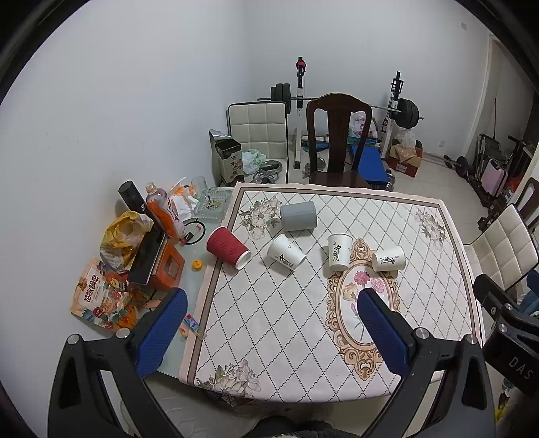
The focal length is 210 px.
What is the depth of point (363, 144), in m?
1.201
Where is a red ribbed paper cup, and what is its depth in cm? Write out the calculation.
Location: (223, 244)
Opposite edges: (221, 259), (235, 238)
Size in the image = √((235 - 221)² + (259 - 238)²) = 25 px
Actual size ≈ 7.0 cm
Depth = focal length · actual size / size in the image = 210 · 7.0 / 25 = 58.8 cm
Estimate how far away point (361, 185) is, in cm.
127.0
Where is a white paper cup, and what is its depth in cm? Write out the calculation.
Location: (285, 251)
Opposite edges: (272, 242), (298, 265)
Size in the image = √((298 - 272)² + (265 - 242)²) = 35 px
Actual size ≈ 9.1 cm
Depth = focal length · actual size / size in the image = 210 · 9.1 / 35 = 54.6 cm
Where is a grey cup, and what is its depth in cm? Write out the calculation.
Location: (296, 216)
Opposite edges: (280, 219), (316, 214)
Size in the image = √((316 - 280)² + (219 - 214)²) = 36 px
Actual size ≈ 10.5 cm
Depth = focal length · actual size / size in the image = 210 · 10.5 / 36 = 61.2 cm
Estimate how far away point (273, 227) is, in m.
0.665
